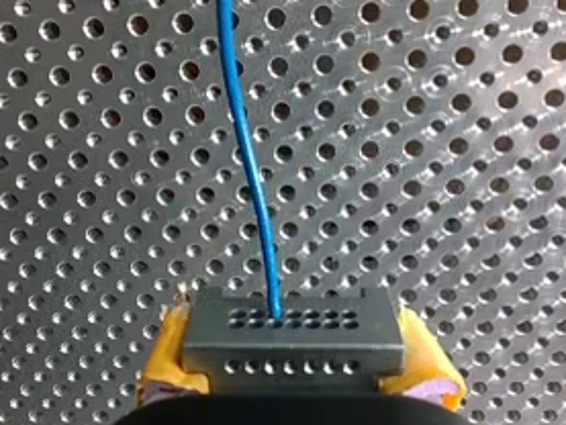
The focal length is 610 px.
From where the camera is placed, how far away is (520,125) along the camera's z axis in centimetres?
28.0

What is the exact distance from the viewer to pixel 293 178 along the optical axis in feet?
0.977

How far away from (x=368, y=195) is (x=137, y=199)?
115 mm

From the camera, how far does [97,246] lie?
0.320 meters

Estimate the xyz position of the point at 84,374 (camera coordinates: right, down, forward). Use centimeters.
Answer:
(-11.5, 9.5, 35.5)

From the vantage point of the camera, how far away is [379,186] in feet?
0.973

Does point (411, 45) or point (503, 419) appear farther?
point (503, 419)

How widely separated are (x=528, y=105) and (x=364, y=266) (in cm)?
10.8

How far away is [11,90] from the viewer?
0.950 feet

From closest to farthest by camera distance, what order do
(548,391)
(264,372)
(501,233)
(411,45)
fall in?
(264,372) < (411,45) < (501,233) < (548,391)

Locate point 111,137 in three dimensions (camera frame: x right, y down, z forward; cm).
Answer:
(-8.2, -3.5, 29.5)

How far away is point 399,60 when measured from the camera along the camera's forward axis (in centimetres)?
27.2

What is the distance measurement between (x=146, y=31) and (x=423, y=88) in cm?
12.5

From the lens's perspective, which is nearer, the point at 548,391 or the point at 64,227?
the point at 64,227

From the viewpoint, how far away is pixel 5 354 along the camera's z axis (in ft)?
1.157

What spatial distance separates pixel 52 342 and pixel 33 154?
0.112 m

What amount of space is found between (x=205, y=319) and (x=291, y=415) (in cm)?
4.6

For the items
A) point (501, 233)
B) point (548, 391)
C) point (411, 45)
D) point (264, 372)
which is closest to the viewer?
point (264, 372)

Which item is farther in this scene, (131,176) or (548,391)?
(548,391)

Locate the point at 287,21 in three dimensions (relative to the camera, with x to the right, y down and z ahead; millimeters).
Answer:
(2, -82, 269)

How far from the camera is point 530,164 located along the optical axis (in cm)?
28.7

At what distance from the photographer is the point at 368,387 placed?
4.57 inches

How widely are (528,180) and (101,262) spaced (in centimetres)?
21.8
